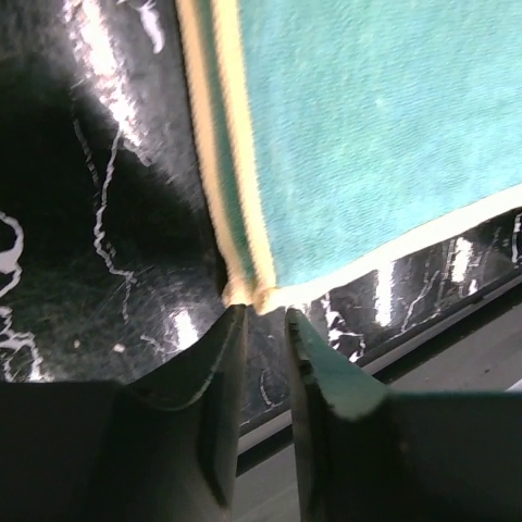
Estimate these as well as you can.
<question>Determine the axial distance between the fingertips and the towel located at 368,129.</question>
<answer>5.6cm.</answer>
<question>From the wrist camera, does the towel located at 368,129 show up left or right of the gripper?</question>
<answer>Right.</answer>
